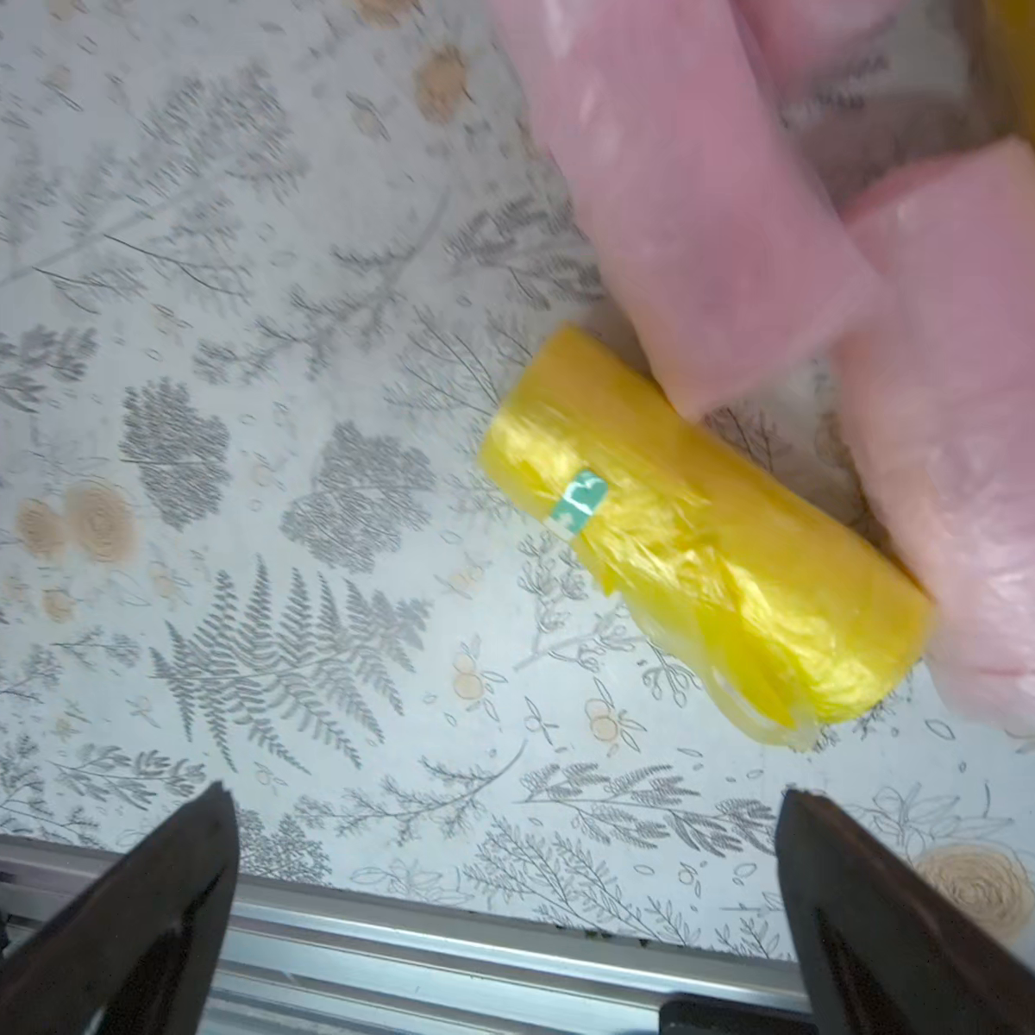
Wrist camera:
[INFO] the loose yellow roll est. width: 0.058 m
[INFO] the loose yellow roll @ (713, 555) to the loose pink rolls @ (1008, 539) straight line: 0.070 m
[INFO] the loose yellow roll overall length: 0.132 m
